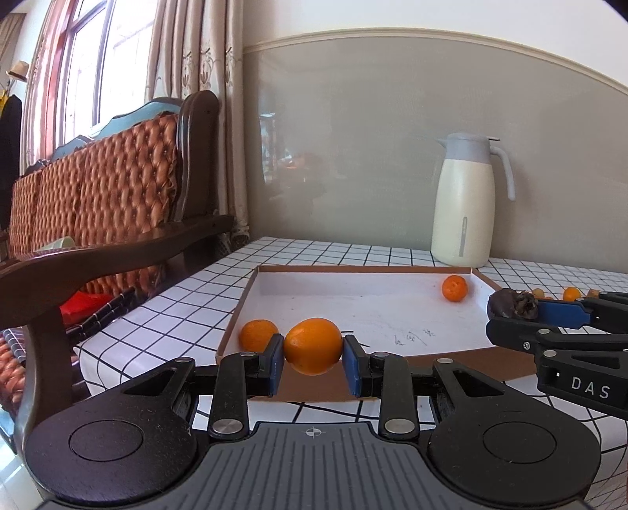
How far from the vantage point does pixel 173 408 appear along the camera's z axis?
6.6 cm

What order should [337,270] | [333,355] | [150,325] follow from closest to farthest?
1. [333,355]
2. [150,325]
3. [337,270]

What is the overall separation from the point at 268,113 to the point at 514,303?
73.4 centimetres

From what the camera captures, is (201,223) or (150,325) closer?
(150,325)

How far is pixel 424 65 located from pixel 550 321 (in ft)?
2.16

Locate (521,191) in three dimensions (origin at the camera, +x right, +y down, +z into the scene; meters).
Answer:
(0.503, -0.193, 0.565)

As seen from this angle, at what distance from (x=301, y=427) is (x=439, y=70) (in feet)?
2.50

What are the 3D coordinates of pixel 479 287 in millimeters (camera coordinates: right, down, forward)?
(243, 25, 386)

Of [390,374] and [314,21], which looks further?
[314,21]

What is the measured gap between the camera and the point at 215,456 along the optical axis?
0.162ft

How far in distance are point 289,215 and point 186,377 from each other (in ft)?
2.33

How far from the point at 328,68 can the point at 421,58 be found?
236mm

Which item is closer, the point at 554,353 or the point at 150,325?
the point at 554,353

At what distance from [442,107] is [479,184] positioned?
232mm

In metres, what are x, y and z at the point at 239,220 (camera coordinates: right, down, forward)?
(-0.201, -0.136, 0.766)

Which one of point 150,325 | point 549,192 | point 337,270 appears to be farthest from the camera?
point 549,192

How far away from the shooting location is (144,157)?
621mm

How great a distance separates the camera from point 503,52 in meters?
0.46

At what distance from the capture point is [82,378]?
320 millimetres

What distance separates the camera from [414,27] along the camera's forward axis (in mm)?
509

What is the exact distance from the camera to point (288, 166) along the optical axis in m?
0.73

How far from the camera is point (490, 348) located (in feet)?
0.70

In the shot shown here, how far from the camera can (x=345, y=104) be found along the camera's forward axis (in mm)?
635
